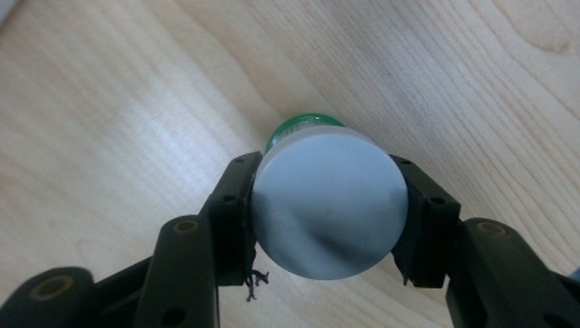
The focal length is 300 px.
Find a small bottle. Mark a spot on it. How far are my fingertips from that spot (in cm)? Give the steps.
Where the fingertips would meet: pixel (313, 181), depth ≈ 11.2 cm
Small bottle: pixel (330, 204), depth ≈ 7.7 cm
Forward = object depth − fingertip depth = 7.7 − 11.2 = -3.5 cm
Right of the fingertips ≈ 0.2 cm
Down from the fingertips ≈ 0.4 cm
Straight-line distance = √(forward² + right² + down²) = √((-3.5)² + 0.2² + 0.4²) = 3.5 cm
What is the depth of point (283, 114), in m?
0.13
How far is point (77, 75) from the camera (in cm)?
12.2
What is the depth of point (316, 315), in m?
0.16
